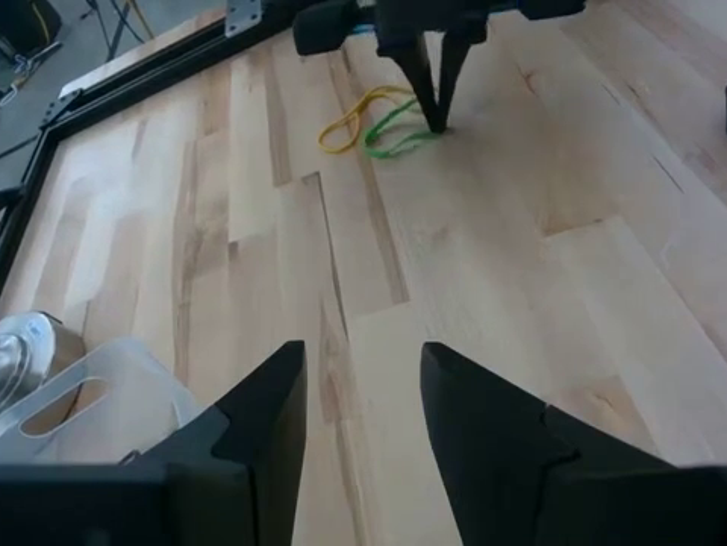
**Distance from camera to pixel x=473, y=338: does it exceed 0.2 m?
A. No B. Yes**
B. Yes

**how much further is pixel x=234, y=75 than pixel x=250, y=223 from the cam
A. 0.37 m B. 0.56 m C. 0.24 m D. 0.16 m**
D. 0.16 m

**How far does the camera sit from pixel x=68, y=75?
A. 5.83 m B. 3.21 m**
B. 3.21 m

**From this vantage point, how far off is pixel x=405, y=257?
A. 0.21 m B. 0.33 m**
B. 0.33 m

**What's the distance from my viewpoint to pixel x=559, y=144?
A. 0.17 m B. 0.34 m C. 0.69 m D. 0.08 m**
B. 0.34 m

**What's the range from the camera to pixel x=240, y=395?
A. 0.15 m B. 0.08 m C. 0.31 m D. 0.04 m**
B. 0.08 m

